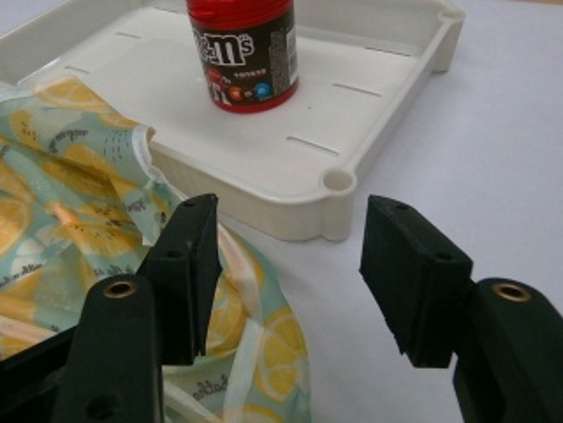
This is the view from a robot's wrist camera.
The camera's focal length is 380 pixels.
Question: How far is it from point (x=562, y=326) over to the cloth located at (x=18, y=230), in cm?
Answer: I get 24.9 cm.

Question: How far does the camera sit from the cloth located at (x=18, y=230), in cm?
Answer: I'd say 21.3 cm.

Question: How far away does point (x=394, y=154) sit from the point where this was shot, in cm?
Answer: That's 22.6 cm.

Question: Compute the depth of point (x=347, y=81) in camera coordinates. Use cm.
Answer: Point (x=347, y=81) sits about 27.1 cm away.

